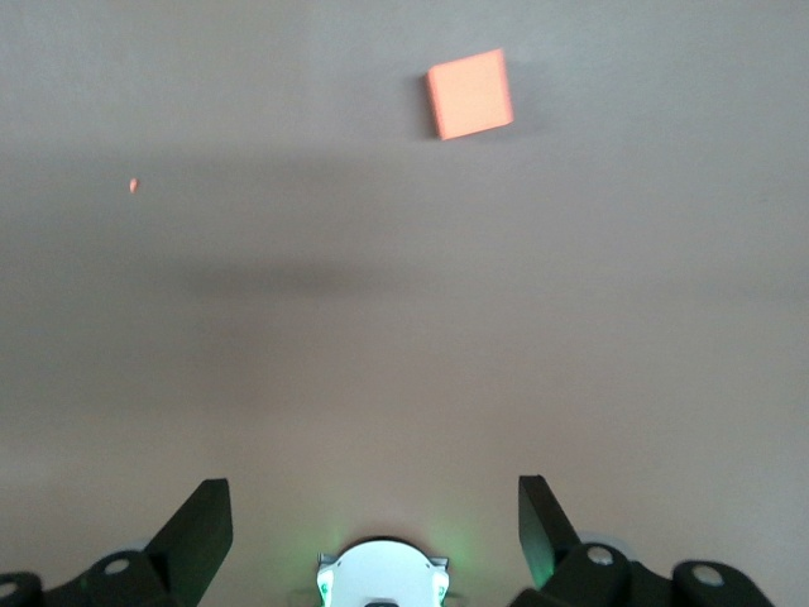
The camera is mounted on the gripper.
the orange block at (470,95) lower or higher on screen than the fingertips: higher
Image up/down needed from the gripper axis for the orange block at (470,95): up
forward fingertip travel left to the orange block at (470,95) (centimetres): 26.9
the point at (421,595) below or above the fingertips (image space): below
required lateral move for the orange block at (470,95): right
